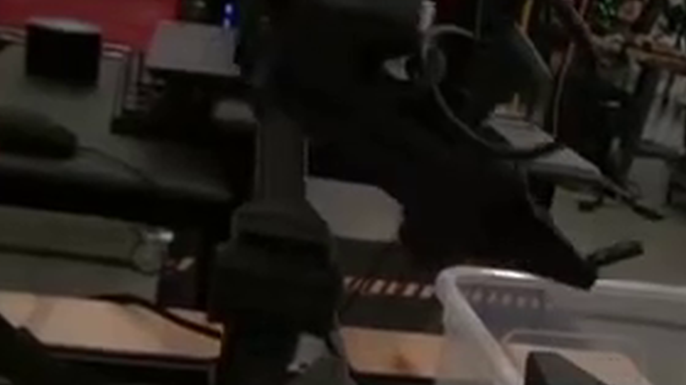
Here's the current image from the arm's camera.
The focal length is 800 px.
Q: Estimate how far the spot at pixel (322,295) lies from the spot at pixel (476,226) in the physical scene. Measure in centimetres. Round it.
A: That's roughly 15 centimetres.
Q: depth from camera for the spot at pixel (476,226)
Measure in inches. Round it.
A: About 16 inches from the camera.
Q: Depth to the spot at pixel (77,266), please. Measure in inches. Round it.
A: 91 inches or so.
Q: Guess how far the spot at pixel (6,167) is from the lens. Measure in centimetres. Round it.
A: Roughly 80 centimetres.
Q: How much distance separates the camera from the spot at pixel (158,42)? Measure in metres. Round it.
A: Maybe 1.02 metres.
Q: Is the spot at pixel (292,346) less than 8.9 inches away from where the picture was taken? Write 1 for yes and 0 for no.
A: 0
